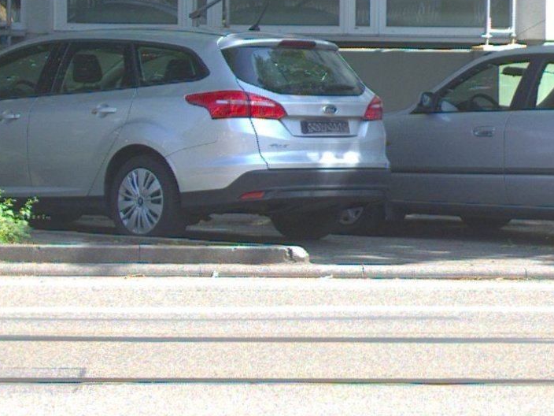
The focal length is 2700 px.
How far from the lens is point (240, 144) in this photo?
17721mm

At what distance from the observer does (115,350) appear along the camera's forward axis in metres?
12.6

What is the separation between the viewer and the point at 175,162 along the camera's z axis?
18246 mm

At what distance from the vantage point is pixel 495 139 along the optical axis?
1906 cm

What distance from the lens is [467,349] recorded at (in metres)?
12.8

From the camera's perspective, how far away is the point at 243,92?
17.9m

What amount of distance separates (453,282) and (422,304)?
1.50 metres

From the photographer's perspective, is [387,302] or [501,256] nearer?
[387,302]

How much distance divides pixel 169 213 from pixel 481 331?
191 inches

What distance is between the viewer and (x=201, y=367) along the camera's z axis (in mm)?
11970

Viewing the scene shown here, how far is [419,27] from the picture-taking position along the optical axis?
27.1m

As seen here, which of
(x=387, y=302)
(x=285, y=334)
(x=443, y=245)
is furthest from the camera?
(x=443, y=245)

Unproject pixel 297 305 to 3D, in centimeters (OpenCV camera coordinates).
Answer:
(12, 54, 1509)

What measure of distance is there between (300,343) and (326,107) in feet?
17.1

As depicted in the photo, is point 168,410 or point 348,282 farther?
point 348,282

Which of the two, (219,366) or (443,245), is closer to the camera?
(219,366)

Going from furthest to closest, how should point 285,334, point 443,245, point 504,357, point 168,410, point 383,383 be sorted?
point 443,245
point 285,334
point 504,357
point 383,383
point 168,410

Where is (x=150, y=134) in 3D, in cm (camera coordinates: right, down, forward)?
(-85, -50, 1821)

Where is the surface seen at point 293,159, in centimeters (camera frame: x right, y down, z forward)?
(11, -32, 1772)

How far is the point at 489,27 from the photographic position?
26.7 metres

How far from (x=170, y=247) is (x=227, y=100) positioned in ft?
3.45

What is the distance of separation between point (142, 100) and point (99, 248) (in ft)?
3.84

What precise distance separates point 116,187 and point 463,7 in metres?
9.05
